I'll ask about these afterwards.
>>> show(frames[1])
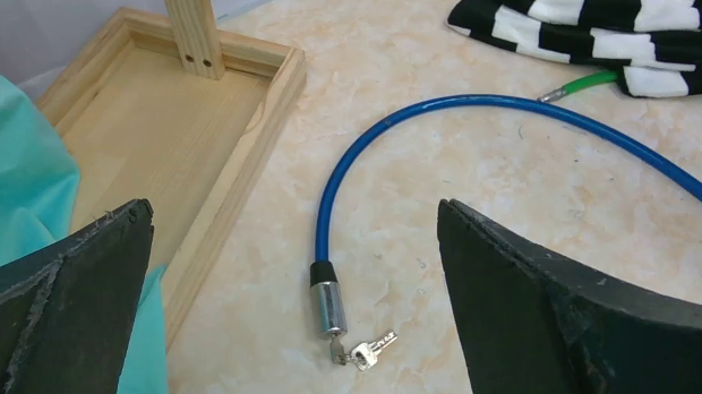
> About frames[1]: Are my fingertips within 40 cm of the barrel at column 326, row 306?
yes
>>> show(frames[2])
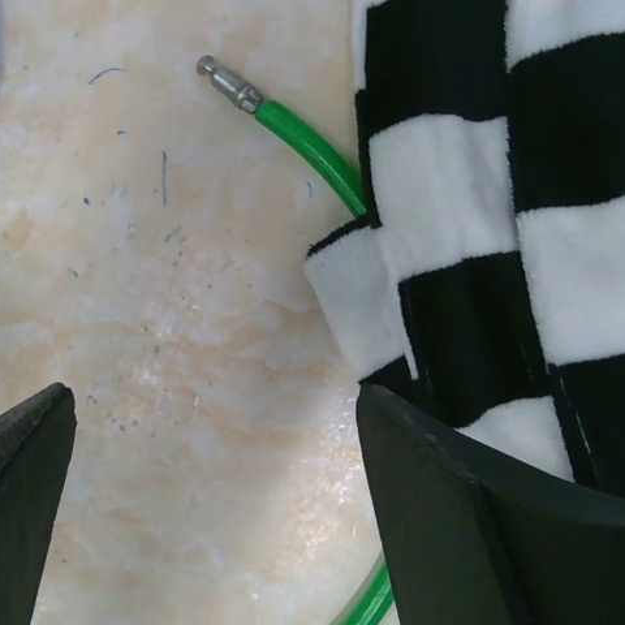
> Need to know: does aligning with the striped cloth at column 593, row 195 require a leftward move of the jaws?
no
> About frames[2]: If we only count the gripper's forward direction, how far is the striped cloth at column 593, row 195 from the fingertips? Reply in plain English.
Only counting the approach direction, the striped cloth at column 593, row 195 is forward of the fingertip plane by 7.6 cm.
